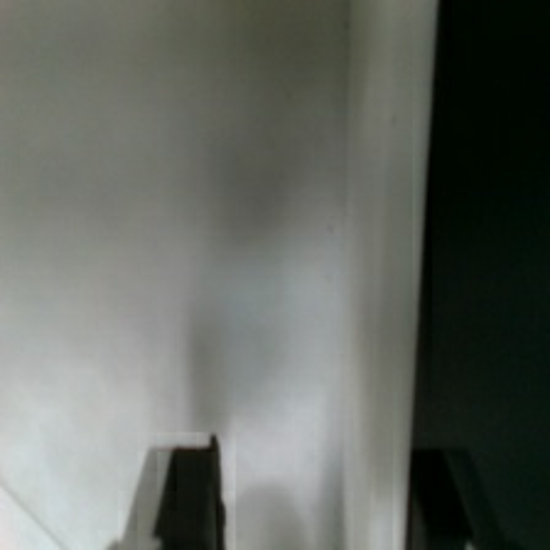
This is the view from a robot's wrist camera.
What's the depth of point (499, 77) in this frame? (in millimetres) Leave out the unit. 90
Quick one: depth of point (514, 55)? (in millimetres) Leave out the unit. 89
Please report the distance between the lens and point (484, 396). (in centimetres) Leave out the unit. 10.5
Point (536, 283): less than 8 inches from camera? Yes.
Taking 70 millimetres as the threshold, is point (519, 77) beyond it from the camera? Yes.
